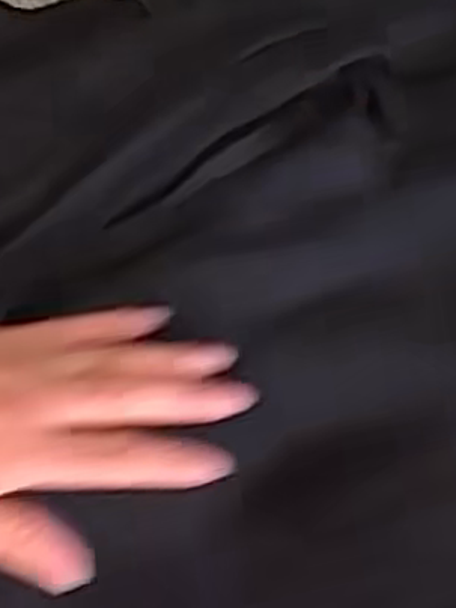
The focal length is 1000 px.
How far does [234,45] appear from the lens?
0.58 metres

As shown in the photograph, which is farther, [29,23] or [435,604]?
[29,23]

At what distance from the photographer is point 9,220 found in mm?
561

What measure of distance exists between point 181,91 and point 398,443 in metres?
0.24

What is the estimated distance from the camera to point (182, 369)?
1.586 feet

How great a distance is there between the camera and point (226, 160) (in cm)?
53.9

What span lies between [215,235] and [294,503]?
0.15 metres

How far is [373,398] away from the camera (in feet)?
1.55

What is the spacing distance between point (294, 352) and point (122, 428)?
8.8cm

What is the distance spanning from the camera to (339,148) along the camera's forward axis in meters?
0.52

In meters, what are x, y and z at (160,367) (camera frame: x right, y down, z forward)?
(-0.031, 0.030, 0.481)

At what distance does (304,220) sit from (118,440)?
0.471 ft

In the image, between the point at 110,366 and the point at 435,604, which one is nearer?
the point at 435,604

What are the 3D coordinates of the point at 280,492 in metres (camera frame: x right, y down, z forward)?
(0.025, 0.086, 0.468)

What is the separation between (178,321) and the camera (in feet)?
1.65

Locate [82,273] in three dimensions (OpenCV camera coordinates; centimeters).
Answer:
(-7.6, -1.7, 54.2)

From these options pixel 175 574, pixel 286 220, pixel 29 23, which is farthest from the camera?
pixel 29 23

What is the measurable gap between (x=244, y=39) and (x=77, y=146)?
0.11 m

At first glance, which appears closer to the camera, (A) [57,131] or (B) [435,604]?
(B) [435,604]

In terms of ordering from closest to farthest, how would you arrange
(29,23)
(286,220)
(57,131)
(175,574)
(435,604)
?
1. (435,604)
2. (175,574)
3. (286,220)
4. (57,131)
5. (29,23)

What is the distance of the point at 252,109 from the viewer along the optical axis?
0.55 m

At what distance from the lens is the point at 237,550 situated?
1.521ft

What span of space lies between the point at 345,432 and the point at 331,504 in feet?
0.11
